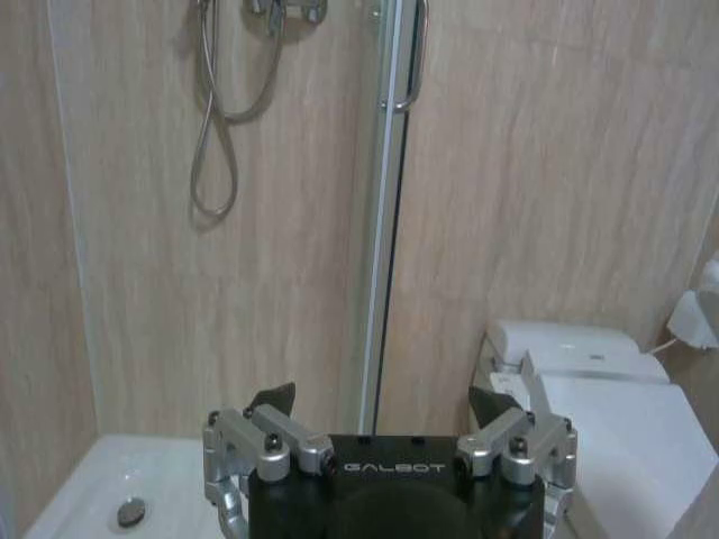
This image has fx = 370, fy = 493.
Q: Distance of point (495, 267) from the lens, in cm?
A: 118.7
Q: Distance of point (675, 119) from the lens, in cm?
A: 112.3
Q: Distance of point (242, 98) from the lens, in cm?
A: 100.1
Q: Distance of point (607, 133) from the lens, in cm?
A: 111.6
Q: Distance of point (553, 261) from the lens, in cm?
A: 120.0
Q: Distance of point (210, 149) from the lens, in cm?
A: 102.6
